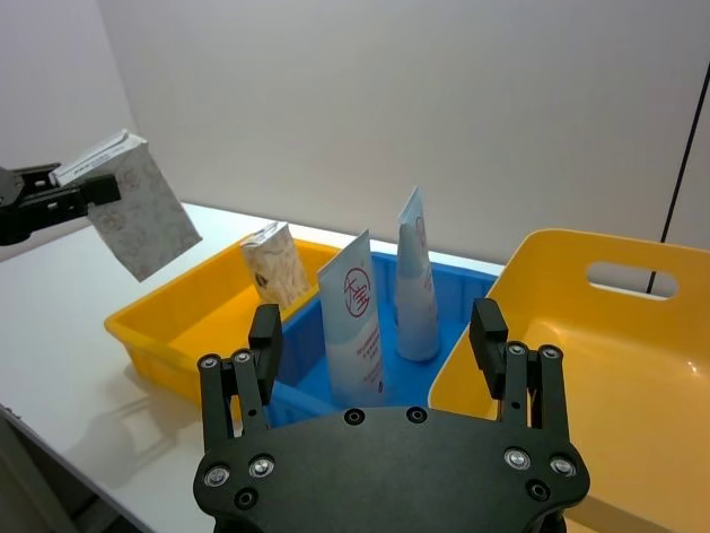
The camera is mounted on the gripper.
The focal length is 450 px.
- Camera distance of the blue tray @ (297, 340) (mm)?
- 428 mm
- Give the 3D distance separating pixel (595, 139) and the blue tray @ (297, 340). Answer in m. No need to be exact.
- 0.37 m
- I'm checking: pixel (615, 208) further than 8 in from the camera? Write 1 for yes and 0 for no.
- 1
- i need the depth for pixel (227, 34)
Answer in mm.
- 653 mm
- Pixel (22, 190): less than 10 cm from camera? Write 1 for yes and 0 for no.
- 0
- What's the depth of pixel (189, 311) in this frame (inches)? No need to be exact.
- 21 in
